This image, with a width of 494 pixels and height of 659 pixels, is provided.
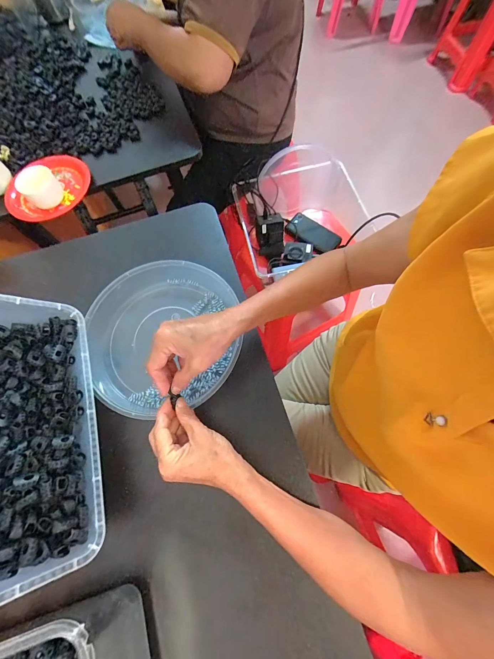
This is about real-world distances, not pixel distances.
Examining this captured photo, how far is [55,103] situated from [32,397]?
68.6cm

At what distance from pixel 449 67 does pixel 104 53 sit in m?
2.322

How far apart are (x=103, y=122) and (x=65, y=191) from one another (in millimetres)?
203

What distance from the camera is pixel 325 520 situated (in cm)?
30.6

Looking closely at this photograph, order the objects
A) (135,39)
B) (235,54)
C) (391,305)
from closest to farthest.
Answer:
(391,305), (235,54), (135,39)

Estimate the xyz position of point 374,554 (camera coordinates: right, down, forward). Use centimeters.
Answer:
(13.1, 23.2, 28.9)

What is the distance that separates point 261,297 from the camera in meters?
0.348

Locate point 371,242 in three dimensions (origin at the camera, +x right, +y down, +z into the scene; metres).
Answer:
(0.152, -0.106, 0.341)

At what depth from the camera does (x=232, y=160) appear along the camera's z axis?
2.868ft

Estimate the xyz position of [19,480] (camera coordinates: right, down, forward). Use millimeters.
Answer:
(-237, 158, 292)

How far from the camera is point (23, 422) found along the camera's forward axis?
1.086 ft

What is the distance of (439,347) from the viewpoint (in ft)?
0.794

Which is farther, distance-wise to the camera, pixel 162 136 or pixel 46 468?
pixel 162 136

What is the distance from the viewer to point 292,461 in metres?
0.368

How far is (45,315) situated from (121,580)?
0.337m

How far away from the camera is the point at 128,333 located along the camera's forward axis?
493 millimetres

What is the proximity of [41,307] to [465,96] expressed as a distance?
2858mm

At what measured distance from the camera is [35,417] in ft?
1.120

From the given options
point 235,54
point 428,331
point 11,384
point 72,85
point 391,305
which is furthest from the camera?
point 72,85

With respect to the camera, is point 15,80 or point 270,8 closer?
point 270,8

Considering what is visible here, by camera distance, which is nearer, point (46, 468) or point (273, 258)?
point (46, 468)

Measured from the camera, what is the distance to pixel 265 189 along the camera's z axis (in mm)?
798

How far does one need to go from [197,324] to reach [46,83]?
0.785 meters
